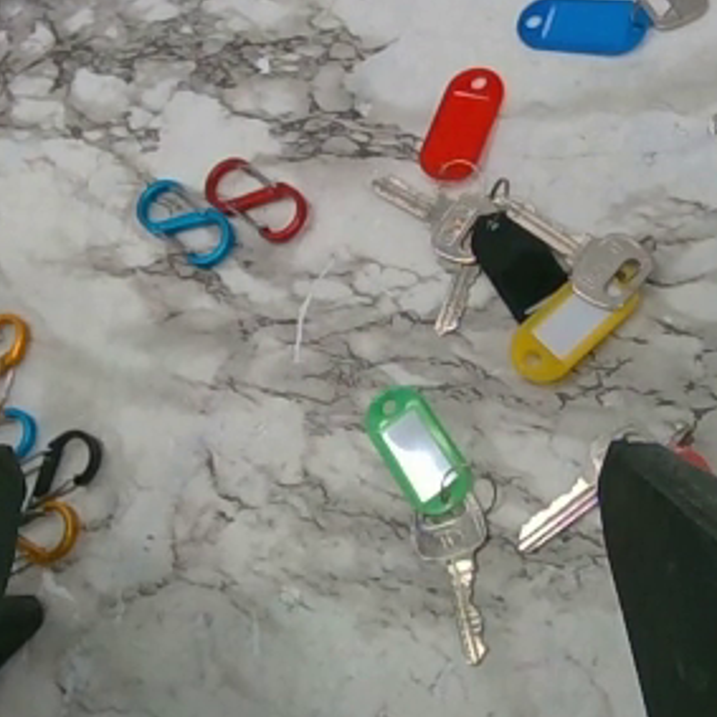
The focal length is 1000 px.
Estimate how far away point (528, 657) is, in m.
0.297
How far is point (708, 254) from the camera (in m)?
0.316
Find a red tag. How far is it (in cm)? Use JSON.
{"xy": [469, 105], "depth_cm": 36.4}
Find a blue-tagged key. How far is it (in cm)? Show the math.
Pixel: (556, 24)
Edge pixels: (518, 21), (647, 29)
Size in pixels = √((647 − 518)² + (29 − 21)²) = 129 px
Real size ≈ 4.7 cm
Distance = focal length × real size ÷ size in pixels = 1000 × 4.7 ÷ 129 = 36.4 cm
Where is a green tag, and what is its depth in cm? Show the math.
Pixel: (426, 462)
Edge pixels: (380, 396), (456, 510)
Size in pixels = √((456 − 380)² + (510 − 396)²) = 137 px
Real size ≈ 4.7 cm
Distance = focal length × real size ÷ size in pixels = 1000 × 4.7 ÷ 137 = 34.3 cm
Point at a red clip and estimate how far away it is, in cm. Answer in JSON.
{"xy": [274, 193], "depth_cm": 38.5}
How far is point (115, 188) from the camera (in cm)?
42.4
